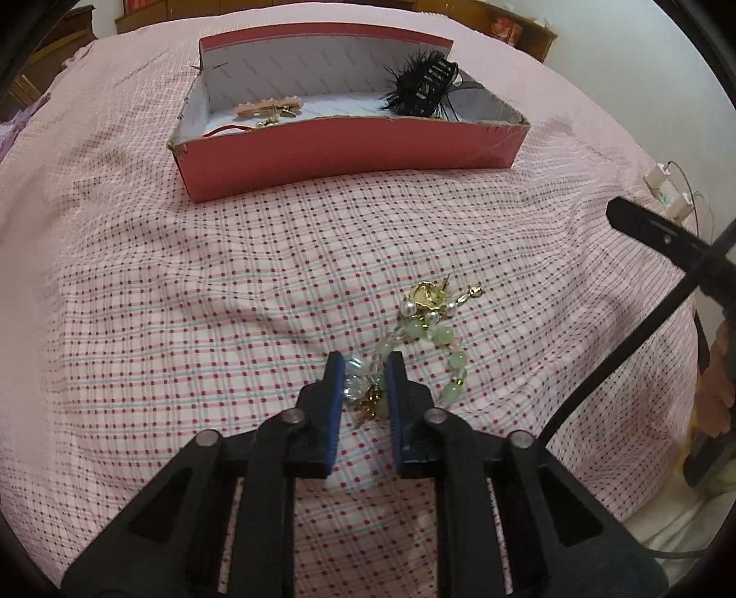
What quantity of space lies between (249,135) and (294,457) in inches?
5.92

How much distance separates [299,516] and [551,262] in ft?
0.665

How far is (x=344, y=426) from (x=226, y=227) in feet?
0.399

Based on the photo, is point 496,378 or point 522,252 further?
point 522,252

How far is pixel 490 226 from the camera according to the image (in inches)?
6.86

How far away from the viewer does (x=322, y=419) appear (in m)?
0.076

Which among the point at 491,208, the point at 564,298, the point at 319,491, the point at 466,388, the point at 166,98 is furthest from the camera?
the point at 166,98

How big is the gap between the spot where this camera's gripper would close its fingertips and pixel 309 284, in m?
0.046

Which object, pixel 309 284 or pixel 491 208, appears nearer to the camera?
pixel 309 284

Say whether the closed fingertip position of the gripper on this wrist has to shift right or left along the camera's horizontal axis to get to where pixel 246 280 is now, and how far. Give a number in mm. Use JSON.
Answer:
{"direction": "left", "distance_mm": 57}

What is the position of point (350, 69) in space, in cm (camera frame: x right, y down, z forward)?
(-1.5, -24.2, 23.5)

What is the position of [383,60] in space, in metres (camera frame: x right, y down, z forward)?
(0.021, -0.256, 0.231)

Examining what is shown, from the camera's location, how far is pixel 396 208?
165 millimetres

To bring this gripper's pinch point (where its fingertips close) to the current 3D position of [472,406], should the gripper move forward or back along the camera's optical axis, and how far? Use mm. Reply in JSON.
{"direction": "back", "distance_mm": 19}

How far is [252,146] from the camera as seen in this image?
13.4cm

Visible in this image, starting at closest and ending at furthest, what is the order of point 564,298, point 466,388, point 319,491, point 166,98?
point 319,491 < point 466,388 < point 564,298 < point 166,98

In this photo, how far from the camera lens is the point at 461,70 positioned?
0.235m

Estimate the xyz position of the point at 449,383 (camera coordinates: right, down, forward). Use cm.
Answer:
(3.8, 3.9, 11.6)

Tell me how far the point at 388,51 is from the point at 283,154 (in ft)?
0.684

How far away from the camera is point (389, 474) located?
0.090 meters

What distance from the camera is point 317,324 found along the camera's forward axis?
12.2 cm

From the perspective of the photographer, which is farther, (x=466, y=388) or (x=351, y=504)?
(x=466, y=388)

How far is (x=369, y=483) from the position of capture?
0.288 feet

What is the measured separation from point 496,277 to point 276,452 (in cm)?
13.9

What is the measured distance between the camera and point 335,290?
130mm

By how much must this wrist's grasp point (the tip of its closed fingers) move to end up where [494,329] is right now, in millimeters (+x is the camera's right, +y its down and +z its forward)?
(66, -17, 1)

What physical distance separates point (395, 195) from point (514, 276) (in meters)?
0.089
